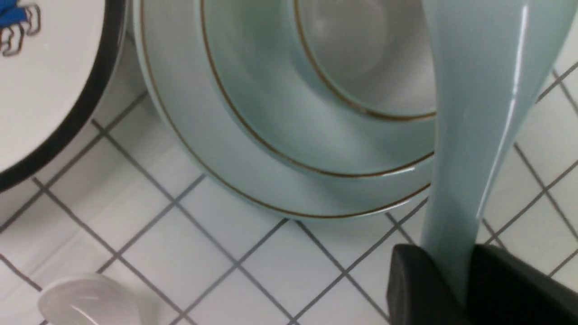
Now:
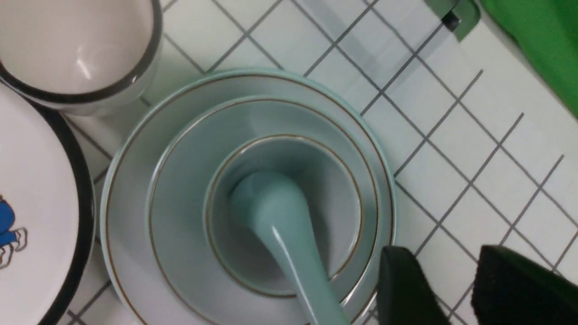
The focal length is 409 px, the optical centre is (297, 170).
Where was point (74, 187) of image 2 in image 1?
out of view
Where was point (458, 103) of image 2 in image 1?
out of view
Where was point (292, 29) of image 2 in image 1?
out of view
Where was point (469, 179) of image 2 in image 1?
out of view
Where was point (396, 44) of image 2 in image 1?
out of view
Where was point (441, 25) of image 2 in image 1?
out of view
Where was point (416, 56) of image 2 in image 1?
out of view
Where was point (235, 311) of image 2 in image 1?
[302, 144]
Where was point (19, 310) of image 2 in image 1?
[33, 112]
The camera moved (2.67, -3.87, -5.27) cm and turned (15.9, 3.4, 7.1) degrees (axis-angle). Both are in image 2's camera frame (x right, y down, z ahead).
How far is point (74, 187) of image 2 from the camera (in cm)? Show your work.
Match in image 1: out of view, so can't triangulate
Estimated depth ~ 22.6 cm
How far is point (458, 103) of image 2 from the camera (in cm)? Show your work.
Match in image 1: out of view, so can't triangulate
Estimated depth ~ 30.9 cm
